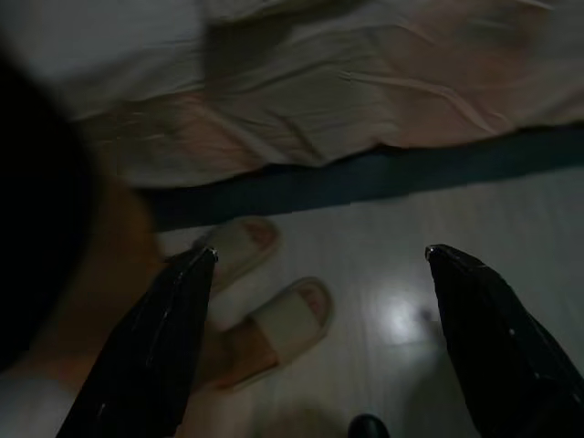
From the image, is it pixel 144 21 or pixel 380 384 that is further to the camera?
pixel 380 384

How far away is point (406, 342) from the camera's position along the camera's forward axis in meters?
0.601

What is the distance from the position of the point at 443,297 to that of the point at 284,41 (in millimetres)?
277

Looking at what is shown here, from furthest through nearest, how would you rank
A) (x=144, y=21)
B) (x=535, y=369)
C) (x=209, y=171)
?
(x=209, y=171), (x=144, y=21), (x=535, y=369)

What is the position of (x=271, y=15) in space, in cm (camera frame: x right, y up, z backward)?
(-1.8, 16.0, -29.3)

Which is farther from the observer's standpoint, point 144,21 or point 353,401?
point 353,401

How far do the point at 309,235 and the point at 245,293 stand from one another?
0.500 feet

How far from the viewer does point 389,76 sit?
355 mm

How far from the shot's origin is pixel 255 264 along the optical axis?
25.99 inches

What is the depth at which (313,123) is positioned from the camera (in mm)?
417

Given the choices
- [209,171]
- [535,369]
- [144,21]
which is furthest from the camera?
[209,171]

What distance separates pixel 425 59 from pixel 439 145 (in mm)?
159

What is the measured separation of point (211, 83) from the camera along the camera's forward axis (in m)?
0.351

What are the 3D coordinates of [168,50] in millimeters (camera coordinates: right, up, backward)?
(-108, 144, -317)

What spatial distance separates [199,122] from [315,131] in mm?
131

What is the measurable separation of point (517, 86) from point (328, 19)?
218 mm

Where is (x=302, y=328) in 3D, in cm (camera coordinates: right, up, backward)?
(1.3, -17.7, -60.0)

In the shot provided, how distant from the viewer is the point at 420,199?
0.658 m

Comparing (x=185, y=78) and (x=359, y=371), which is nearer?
(x=185, y=78)

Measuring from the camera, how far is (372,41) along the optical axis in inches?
12.51

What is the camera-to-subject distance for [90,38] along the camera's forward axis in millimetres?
309

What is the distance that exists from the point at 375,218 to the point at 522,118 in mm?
283

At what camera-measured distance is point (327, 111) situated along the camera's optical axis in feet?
1.307
